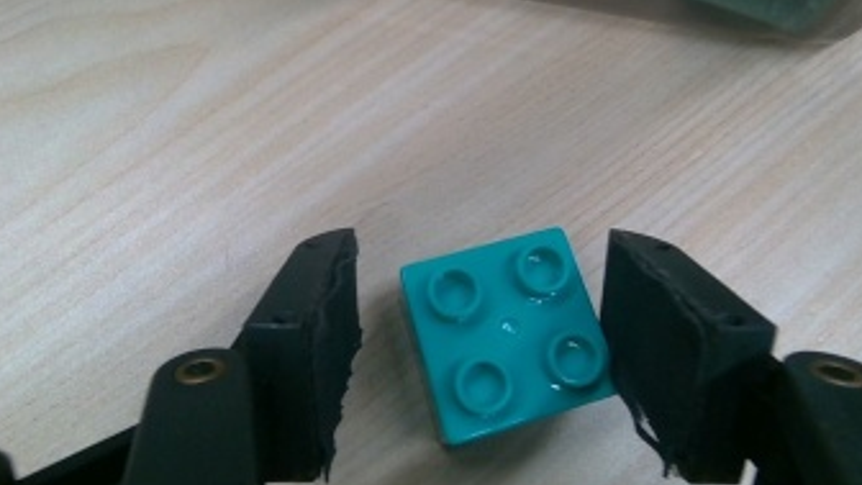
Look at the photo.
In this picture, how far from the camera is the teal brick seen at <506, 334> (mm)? roughly 100 mm
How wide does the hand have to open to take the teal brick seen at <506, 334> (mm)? roughly 31 mm
